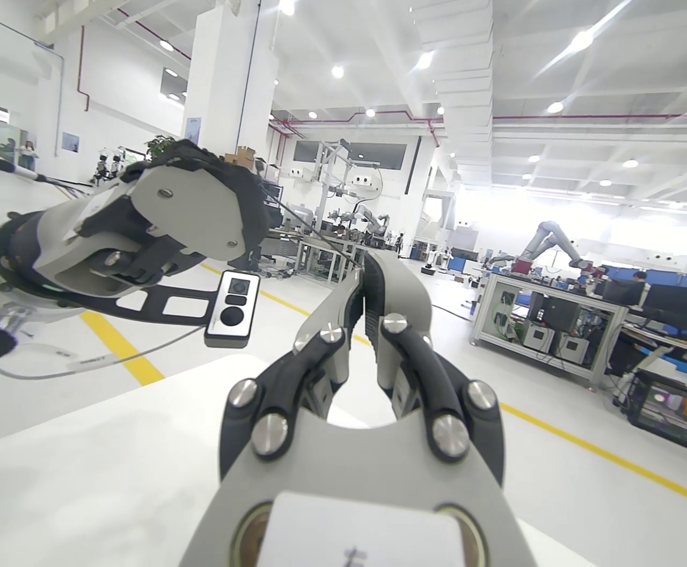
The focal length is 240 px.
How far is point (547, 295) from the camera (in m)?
2.85
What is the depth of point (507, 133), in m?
5.25
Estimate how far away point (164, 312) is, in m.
0.20
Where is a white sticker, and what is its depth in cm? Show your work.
Location: (308, 530)
Endpoints: (267, 529), (459, 529)
Apparent size = 459 - 267 = 192 px
Actual size ≈ 3.5 cm
Depth = focal length * actual size / apparent size = 240 * 3.5 / 192 = 4.4 cm
